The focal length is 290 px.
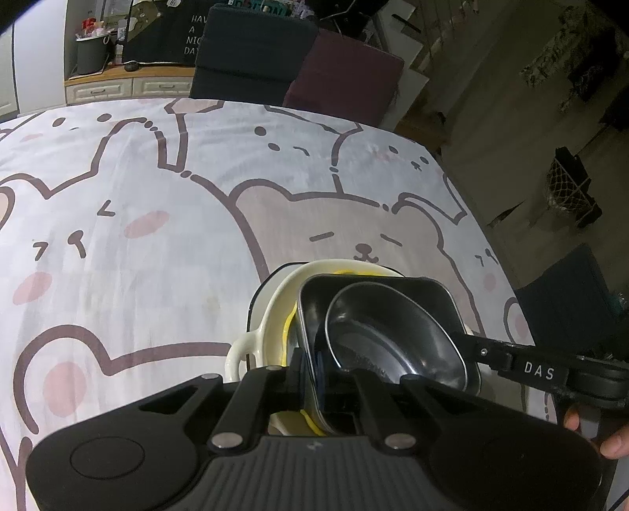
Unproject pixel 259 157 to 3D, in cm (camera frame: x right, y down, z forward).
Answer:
(-7.5, -18.0, 37.4)

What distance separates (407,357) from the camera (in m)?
0.20

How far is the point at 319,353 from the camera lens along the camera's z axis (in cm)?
16.0

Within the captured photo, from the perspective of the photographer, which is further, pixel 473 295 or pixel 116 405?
pixel 473 295

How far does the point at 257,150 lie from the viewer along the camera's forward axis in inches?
15.01

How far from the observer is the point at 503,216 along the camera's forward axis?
2.10m

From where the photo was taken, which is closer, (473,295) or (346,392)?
(346,392)

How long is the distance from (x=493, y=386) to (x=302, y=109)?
1.88m

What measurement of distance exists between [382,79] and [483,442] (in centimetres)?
217.2

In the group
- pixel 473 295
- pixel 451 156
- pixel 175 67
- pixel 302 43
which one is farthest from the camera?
pixel 451 156

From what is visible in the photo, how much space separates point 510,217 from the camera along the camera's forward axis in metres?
2.03

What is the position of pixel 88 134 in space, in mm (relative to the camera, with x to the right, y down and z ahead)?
(-323, -220, 283)

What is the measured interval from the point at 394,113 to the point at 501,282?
223.4cm

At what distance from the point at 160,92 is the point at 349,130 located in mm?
1733

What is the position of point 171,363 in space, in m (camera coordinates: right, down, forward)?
(-0.116, 0.062, 0.215)

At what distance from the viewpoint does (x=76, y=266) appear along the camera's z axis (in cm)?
21.2

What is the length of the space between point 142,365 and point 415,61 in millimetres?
2485

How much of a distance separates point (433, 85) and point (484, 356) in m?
3.08

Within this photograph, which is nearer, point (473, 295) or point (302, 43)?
point (473, 295)

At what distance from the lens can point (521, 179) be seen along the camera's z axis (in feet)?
6.13

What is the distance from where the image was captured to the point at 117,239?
24.3 cm

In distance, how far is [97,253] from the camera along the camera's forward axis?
22.8cm

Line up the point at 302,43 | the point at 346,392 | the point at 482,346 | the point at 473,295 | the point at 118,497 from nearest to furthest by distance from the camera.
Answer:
the point at 118,497, the point at 346,392, the point at 482,346, the point at 473,295, the point at 302,43
